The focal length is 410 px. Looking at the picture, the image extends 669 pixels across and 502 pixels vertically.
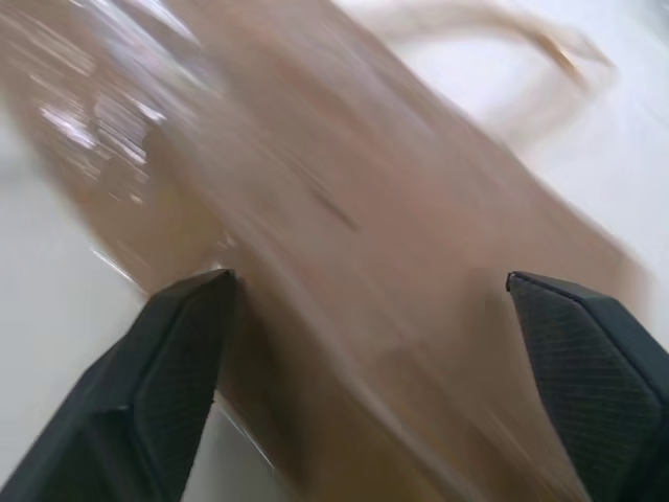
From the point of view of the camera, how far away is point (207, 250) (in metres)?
0.100

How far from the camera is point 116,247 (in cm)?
10.4

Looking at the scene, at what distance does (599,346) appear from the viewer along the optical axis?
0.221 feet

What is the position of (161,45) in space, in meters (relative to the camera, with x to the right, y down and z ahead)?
(-0.053, -0.063, 0.125)

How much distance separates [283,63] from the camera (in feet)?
0.457

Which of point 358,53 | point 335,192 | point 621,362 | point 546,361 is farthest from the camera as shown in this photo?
point 358,53

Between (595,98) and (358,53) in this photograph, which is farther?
(595,98)

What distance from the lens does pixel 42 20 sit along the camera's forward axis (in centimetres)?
11.9

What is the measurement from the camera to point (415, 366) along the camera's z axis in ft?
0.295

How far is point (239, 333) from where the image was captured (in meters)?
0.093

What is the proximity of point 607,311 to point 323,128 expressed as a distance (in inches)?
3.40

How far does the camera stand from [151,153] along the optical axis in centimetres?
10.8

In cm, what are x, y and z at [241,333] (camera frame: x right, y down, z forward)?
(-2.1, 1.8, 9.3)

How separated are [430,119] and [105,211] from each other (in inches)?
4.25

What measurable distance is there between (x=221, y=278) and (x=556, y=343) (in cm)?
6.9

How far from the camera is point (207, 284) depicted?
8.3 cm

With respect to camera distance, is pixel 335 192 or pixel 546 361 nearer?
pixel 546 361

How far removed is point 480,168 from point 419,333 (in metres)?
0.073

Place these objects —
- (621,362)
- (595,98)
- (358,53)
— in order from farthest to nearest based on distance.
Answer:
(595,98)
(358,53)
(621,362)

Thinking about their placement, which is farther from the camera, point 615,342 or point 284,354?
point 284,354

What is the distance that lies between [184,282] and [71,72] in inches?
3.08

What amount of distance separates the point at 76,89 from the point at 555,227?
154mm

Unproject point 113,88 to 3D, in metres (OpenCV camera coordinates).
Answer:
(-0.062, -0.046, 0.115)
